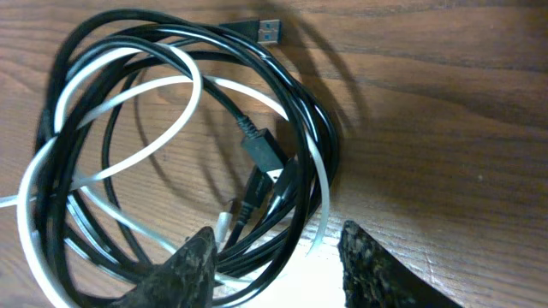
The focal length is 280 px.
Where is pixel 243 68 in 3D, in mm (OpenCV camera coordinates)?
(-16, -50, 163)

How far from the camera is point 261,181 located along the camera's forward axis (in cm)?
14.6

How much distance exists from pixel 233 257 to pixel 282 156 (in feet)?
0.18

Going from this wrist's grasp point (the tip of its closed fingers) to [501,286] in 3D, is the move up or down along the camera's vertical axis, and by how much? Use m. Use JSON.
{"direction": "down", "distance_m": 0.018}

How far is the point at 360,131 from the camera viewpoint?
0.13 meters

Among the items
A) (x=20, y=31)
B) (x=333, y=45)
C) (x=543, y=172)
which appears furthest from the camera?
(x=20, y=31)

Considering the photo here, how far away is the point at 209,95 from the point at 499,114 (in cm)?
14.6

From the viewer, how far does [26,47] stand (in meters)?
0.27

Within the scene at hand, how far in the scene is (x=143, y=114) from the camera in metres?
0.20

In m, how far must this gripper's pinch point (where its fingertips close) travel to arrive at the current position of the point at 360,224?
0.06

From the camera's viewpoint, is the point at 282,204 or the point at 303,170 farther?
the point at 282,204

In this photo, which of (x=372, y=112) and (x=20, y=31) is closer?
(x=372, y=112)

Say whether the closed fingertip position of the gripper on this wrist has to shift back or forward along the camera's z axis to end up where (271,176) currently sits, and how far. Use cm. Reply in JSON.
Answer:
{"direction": "forward", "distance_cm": 4.7}

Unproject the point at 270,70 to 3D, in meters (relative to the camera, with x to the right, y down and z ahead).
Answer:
(-0.001, -0.035, 0.118)

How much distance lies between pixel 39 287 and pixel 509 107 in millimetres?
359

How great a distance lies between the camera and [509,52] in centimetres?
11.1

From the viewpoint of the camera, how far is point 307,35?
0.484 feet

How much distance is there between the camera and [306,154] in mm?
111

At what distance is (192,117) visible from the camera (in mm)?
178

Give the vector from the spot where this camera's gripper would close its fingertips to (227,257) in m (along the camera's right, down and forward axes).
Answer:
(-0.020, 0.013, 0.033)

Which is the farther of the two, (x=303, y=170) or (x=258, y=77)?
(x=258, y=77)

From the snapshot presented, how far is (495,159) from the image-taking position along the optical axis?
11.1 centimetres

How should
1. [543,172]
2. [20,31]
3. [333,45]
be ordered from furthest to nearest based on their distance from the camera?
1. [20,31]
2. [333,45]
3. [543,172]

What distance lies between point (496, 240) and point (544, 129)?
0.05 meters

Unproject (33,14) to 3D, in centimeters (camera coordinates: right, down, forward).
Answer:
(-22.9, -13.3, 26.6)

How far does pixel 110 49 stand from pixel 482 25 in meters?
0.15

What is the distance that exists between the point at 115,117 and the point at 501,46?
23.2 centimetres
